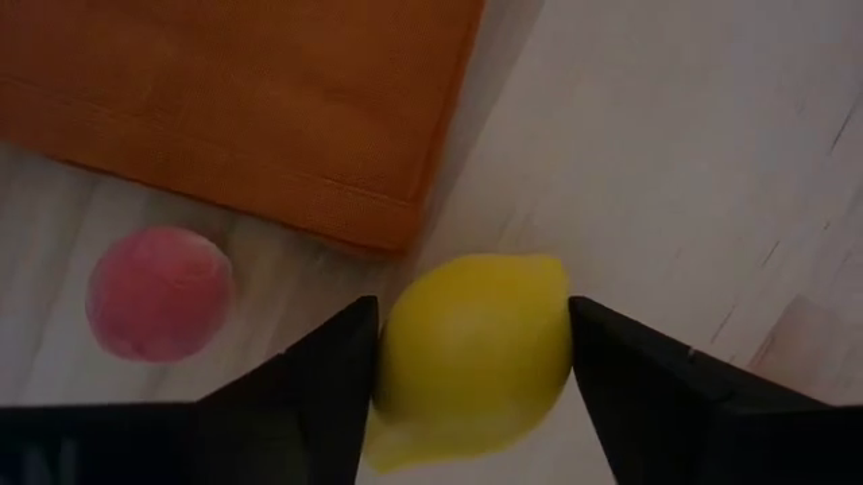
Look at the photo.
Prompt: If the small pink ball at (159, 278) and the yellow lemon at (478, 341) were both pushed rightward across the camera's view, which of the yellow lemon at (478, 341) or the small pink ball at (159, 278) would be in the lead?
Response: the yellow lemon

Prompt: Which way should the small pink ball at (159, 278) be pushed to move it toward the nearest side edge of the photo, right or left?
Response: left

